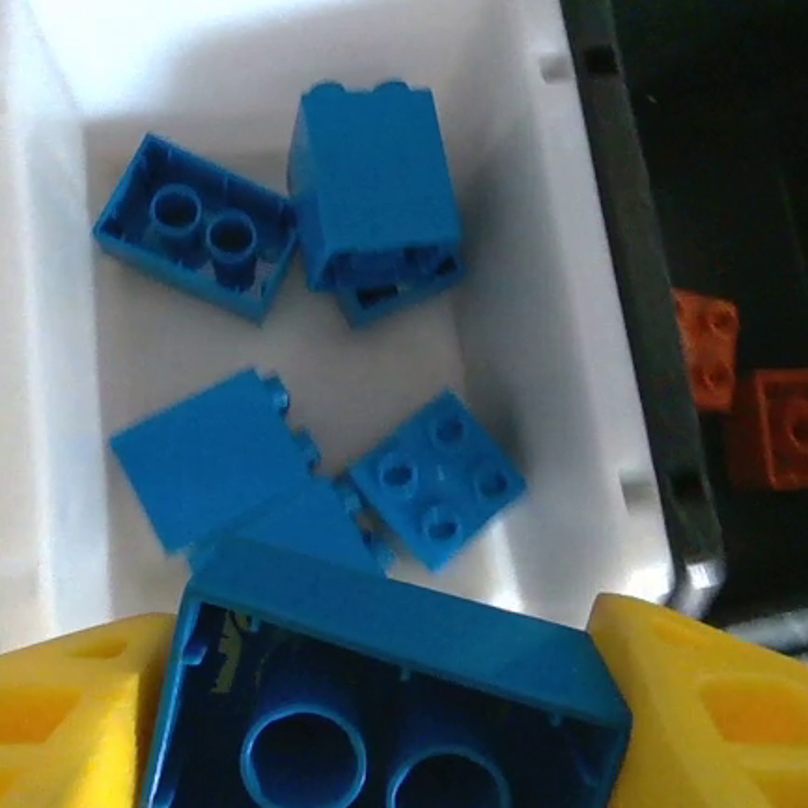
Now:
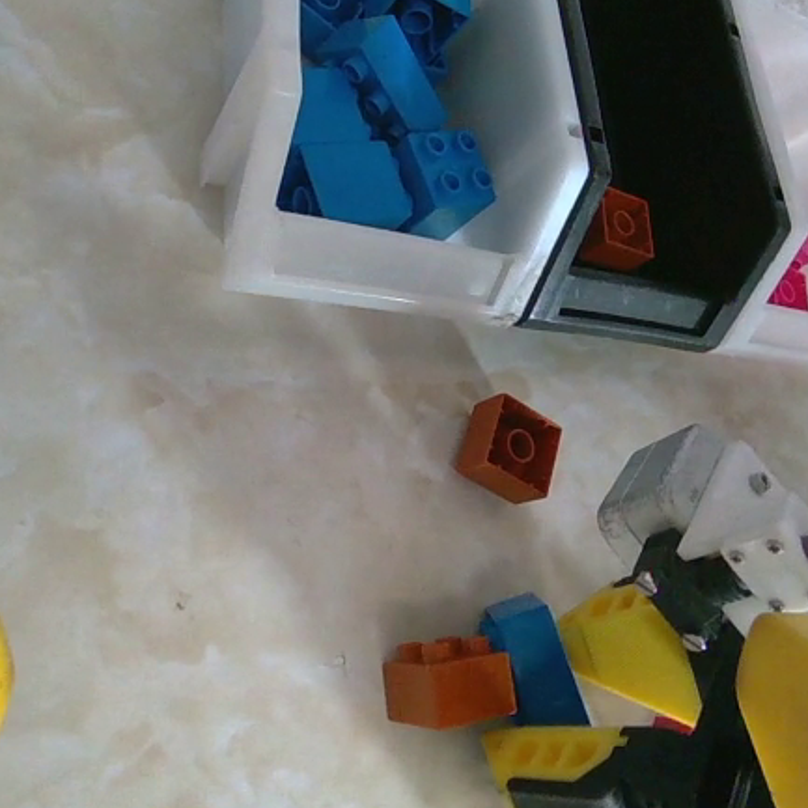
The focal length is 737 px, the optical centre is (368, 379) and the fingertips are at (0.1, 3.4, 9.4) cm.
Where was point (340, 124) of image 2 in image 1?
[254, 477]
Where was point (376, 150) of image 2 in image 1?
[312, 506]
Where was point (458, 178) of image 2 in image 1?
[450, 521]
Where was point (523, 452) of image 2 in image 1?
out of view
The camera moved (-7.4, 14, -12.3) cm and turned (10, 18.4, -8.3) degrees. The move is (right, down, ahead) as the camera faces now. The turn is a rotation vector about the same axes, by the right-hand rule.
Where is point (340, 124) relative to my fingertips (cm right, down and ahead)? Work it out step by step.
In image 1: (254, 477)
Lens distortion: small
With the camera's turn undone = (254, 477) rotated by (-10, -18.4, 8.3) degrees = (-47, 593)
Parallax in y = 593 − 124 = 469 px
Pixels from centre = 593 − 379 = 214 px
Depth = (focal length × move down − pixels from centre × move ahead) / parallax = (737 × 14 − 214 × (-12.3)) / 469 = (10318 − (-2632.2)) / 469 = 12950.2 / 469 = 27.6 cm
Right of the camera = (x − centre x) × depth / focal length = (340 − 368) × 27.6 / 737 = -1.0 cm
Down from the camera = (y − centre y) × depth / focal length = (124 − 379) × 27.6 / 737 = -9.5 cm
Offset = (right, down, depth) − fingertips = (-1.0, -9.5, 27.6) − (0.1, 3.4, 9.4) = (-1.1, -12.9, 18.2) cm
Would the fingertips close on that exact spot? no
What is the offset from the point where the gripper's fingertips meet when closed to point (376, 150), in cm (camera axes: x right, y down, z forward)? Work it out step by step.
In image 1: (312, 506)
Lens distortion: small
With the camera's turn undone = (312, 506) rotated by (-10, -18.4, 8.3) degrees = (19, 633)
Parallax in y = 633 − 150 = 483 px
Pixels from centre = 633 − 379 = 254 px
Depth = (focal length × move down − pixels from centre × move ahead) / parallax = (737 × 14 − 254 × (-12.3)) / 483 = (10318 − (-3124.2)) / 483 = 13442.2 / 483 = 27.8 cm
Right of the camera = (x − centre x) × depth / focal length = (376 − 368) × 27.8 / 737 = 0.3 cm
Down from the camera = (y − centre y) × depth / focal length = (150 − 379) × 27.8 / 737 = -8.6 cm
Offset = (right, down, depth) − fingertips = (0.3, -8.6, 27.8) − (0.1, 3.4, 9.4) = (0.2, -12.0, 18.4) cm
Would the fingertips close on that exact spot? no
